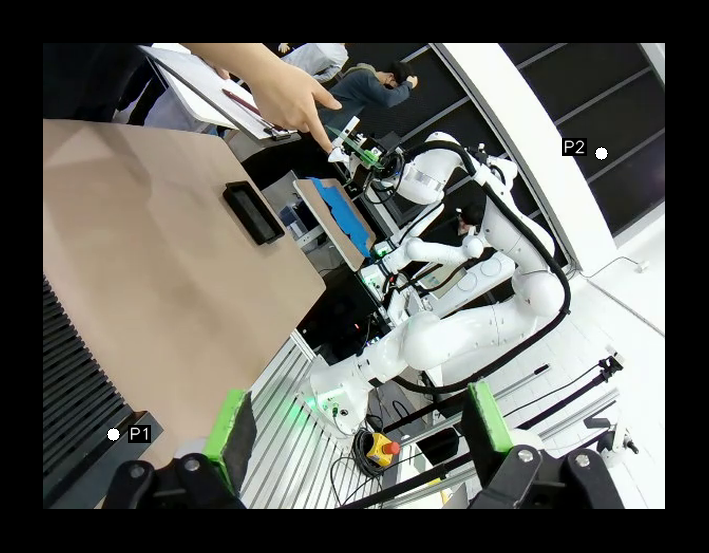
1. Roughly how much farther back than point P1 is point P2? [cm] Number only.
377.2
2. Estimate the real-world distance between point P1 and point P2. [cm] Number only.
541.7
